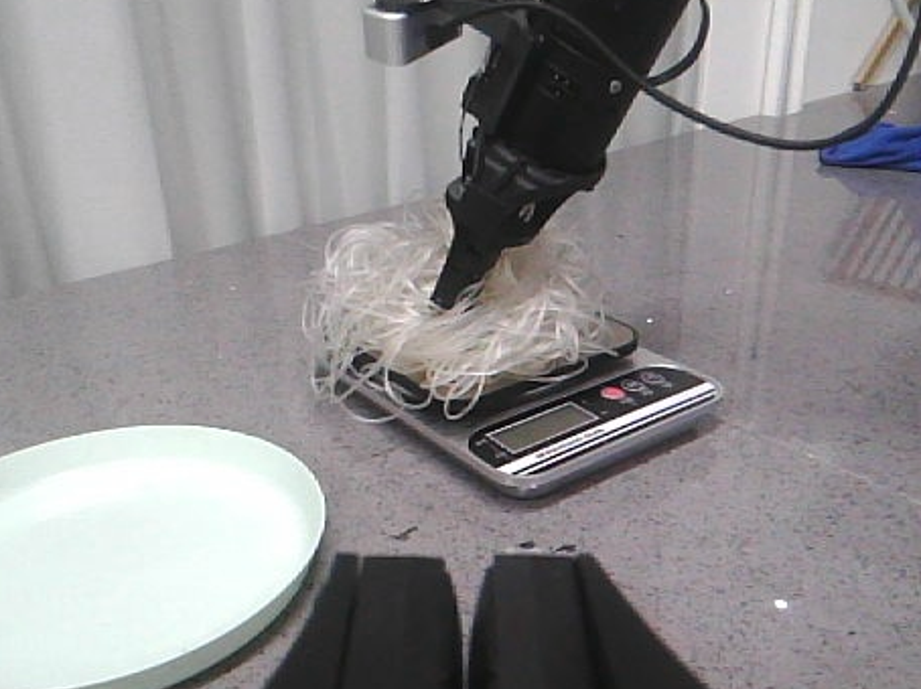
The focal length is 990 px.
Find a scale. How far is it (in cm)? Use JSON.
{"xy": [538, 434], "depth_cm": 47.5}
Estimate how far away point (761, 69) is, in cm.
117.8
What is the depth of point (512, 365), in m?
0.485
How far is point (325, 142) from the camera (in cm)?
89.6
